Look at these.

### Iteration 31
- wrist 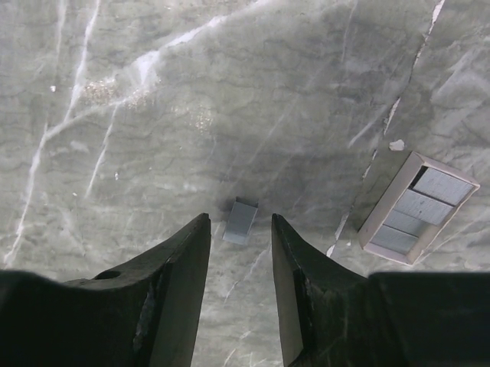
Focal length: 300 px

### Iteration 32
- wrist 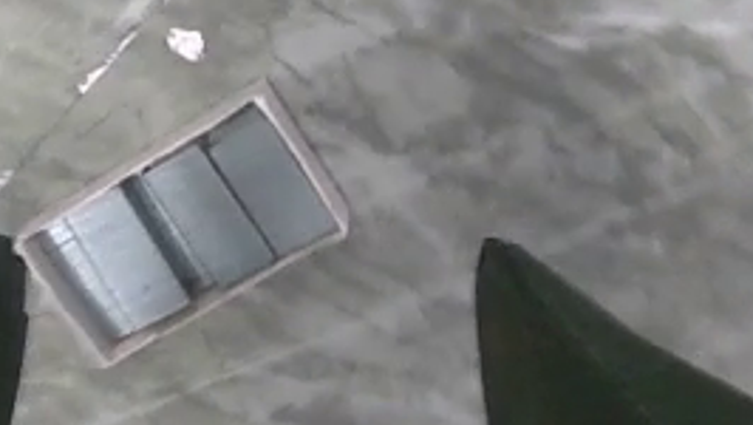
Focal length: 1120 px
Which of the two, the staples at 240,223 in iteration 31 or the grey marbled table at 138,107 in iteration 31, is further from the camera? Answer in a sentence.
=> It's the staples.
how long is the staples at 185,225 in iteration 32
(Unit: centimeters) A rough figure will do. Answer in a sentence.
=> It's 6cm long.
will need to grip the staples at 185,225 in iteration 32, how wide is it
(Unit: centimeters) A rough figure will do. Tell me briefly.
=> roughly 3cm
